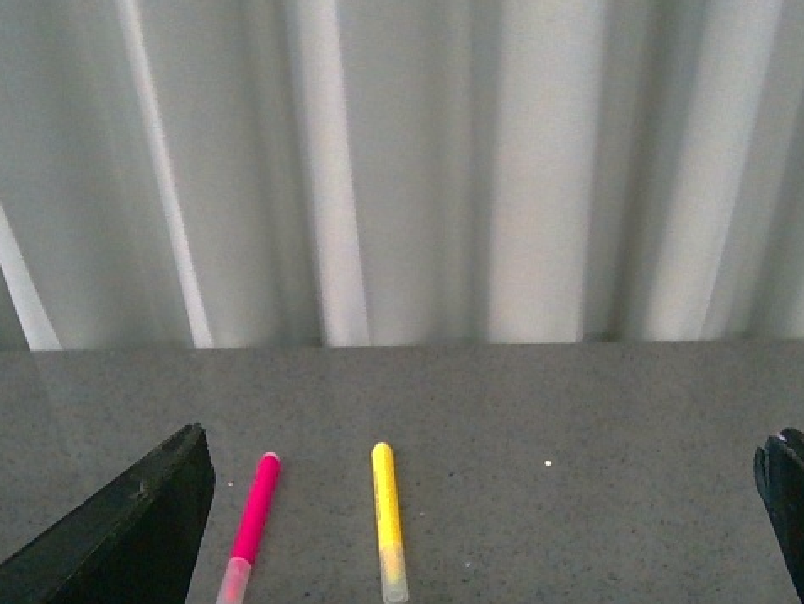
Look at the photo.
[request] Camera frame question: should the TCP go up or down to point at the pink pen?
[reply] down
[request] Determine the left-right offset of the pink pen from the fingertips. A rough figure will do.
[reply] left 122 millimeters
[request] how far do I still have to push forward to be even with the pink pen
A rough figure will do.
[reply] 217 millimeters
